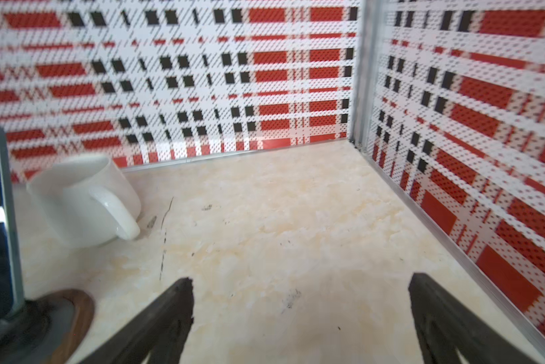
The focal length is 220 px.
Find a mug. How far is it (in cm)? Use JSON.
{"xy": [85, 196], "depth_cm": 25.9}
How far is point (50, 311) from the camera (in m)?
0.219
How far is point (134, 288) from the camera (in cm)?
24.8
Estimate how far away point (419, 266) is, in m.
0.264
